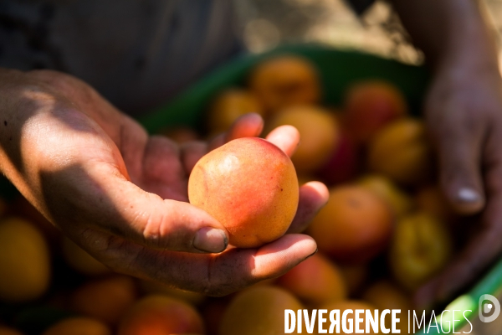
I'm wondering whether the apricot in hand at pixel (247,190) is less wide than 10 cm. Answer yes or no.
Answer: yes
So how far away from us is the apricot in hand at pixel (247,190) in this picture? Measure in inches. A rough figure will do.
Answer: 13 in
